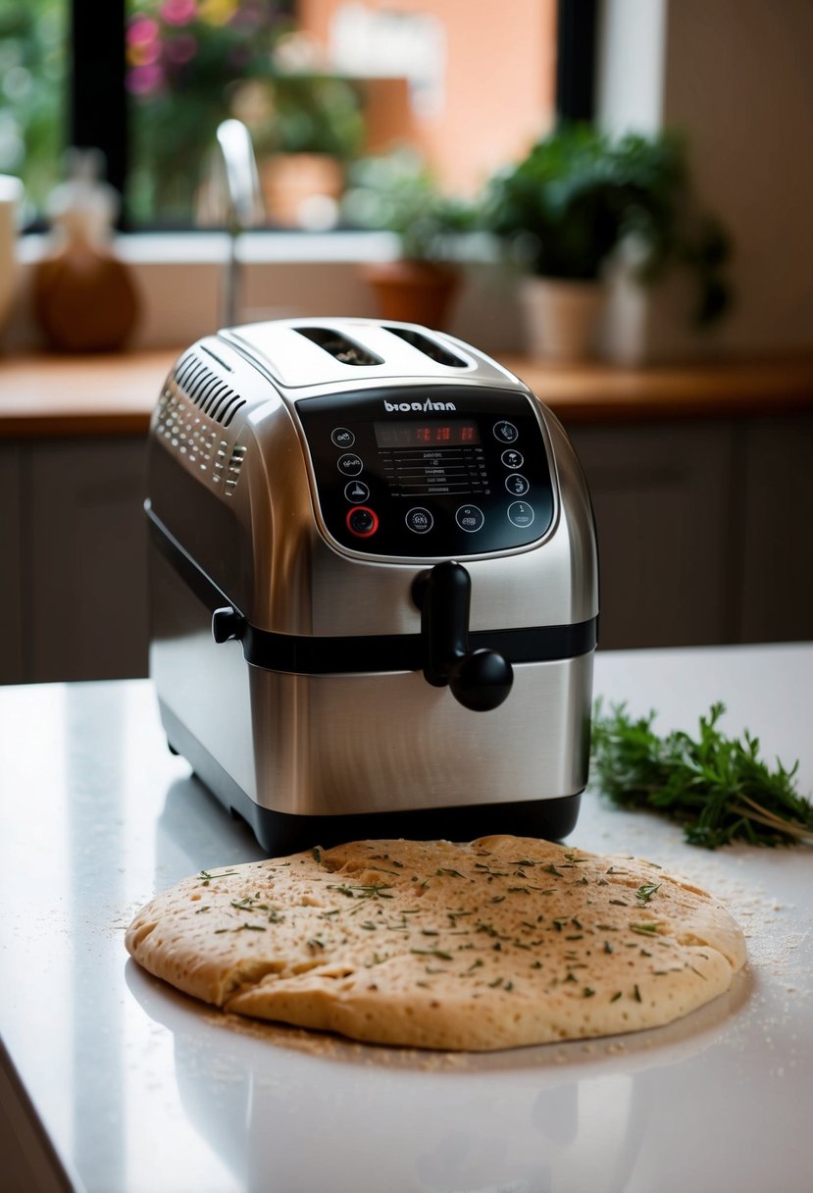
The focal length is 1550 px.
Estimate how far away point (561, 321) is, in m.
3.131
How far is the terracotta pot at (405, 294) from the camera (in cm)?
307.8
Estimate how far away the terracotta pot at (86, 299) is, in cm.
293.9
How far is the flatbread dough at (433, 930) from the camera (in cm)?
79.6
